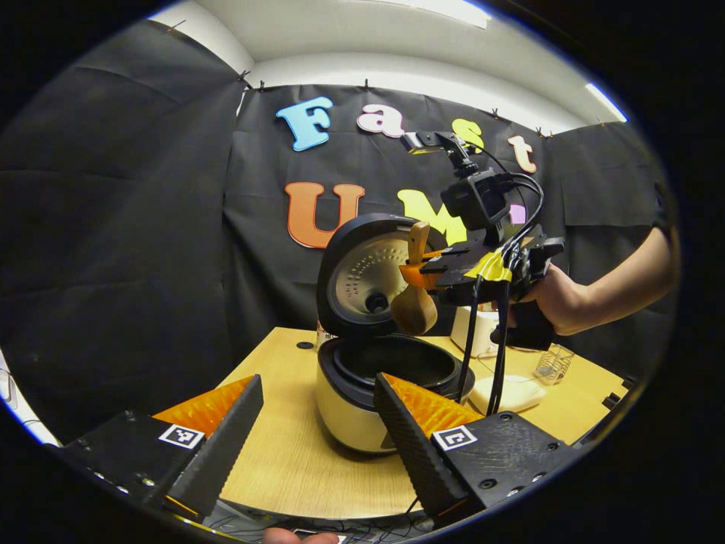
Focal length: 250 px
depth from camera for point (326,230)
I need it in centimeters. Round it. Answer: approximately 89 cm
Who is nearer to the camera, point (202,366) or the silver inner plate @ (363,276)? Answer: the silver inner plate @ (363,276)
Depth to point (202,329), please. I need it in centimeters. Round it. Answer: approximately 72 cm
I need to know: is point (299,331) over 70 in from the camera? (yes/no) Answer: no
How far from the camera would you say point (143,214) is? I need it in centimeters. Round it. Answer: approximately 47 cm
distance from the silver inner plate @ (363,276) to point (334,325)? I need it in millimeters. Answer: approximately 109 mm
